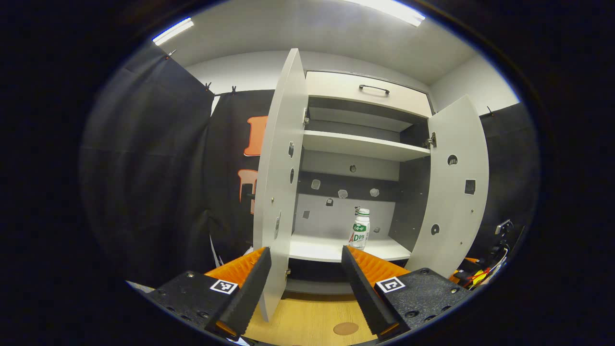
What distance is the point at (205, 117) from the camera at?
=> 33 inches from the camera.
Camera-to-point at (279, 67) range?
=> Looks like 37 inches.
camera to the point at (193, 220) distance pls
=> The point at (193, 220) sits about 29 inches away.
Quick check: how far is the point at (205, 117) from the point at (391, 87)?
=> About 44 inches apart.
